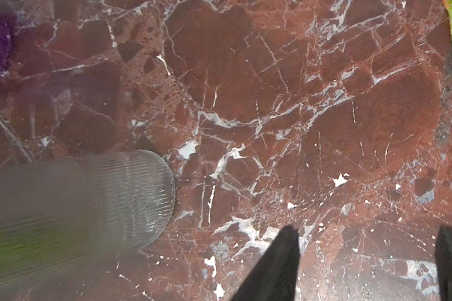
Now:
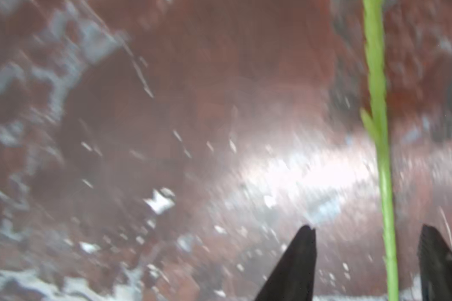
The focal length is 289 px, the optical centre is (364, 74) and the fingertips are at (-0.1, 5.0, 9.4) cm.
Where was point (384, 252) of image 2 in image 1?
out of view
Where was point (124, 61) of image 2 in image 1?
[348, 106]
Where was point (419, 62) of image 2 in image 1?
out of view
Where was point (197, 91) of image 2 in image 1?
[376, 124]
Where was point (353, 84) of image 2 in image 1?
[447, 128]
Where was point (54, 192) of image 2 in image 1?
[287, 168]
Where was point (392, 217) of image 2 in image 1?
out of view
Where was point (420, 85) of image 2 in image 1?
out of view
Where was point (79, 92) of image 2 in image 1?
[323, 118]
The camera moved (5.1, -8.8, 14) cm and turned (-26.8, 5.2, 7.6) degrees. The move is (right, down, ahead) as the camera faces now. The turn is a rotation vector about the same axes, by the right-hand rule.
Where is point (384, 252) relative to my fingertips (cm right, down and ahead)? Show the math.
Same point in image 1: out of view, so can't triangulate
Depth by eye ≈ 13.3 cm
Right of the camera ≈ 1.0 cm
Down from the camera ≈ 7.7 cm
Offset = (right, down, depth) - fingertips = (1.0, 7.7, 13.3) - (-0.1, 5.0, 9.4) = (1.1, 2.7, 3.9) cm
Would the fingertips close on that exact spot? no
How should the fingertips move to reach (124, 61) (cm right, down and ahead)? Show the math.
Same point in image 1: (348, 106)
Lens distortion: small
Without the rotation = (348, 106) rotated by (26.8, -5.2, -7.6) degrees = (314, -30)
Shift in x = 314 - 124 = 190 px
Pixels from centre = 314 - 364 = -50 px
Depth = (focal length * move right - pixels from centre * move ahead) / shift = (289 * 5.1 - (-50) * 14) / 190 = (1473.9 - (-700)) / 190 = 2173.9 / 190 = 11.4 cm
Right of the camera = (x - centre x) * depth / focal length = (124 - 364) * 11.4 / 289 = -9.5 cm
Down from the camera = (y - centre y) * depth / focal length = (61 - 74) * 11.4 / 289 = -0.5 cm
Offset = (right, down, depth) - fingertips = (-9.5, -0.5, 11.4) - (-0.1, 5.0, 9.4) = (-9.4, -5.5, 2.0) cm
Would the fingertips close on that exact spot? no
